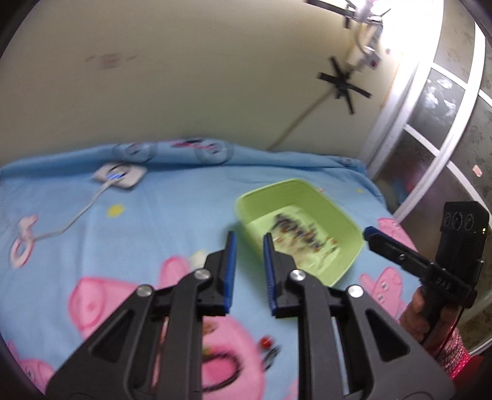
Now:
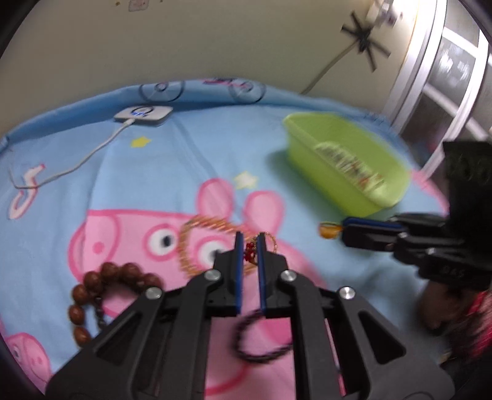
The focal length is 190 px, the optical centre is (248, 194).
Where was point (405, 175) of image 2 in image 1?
[358, 243]
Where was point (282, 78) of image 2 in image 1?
[252, 135]
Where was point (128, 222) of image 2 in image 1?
[111, 288]
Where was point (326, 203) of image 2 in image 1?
hidden
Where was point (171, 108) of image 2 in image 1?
[145, 169]
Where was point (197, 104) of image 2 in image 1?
[167, 166]
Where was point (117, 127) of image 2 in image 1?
[96, 191]
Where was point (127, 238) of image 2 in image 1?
[111, 302]
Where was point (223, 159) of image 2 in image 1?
[183, 236]
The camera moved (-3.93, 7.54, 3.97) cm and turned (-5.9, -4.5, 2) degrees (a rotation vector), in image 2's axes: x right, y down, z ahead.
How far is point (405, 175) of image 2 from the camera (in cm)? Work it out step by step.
In image 1: (358, 243)
Lens distortion: too large to triangulate
Depth by eye ≈ 21.5 cm
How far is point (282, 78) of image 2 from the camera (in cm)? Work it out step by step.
In image 1: (252, 135)
Lens distortion: too large to triangulate
Depth by eye ≈ 35.0 cm
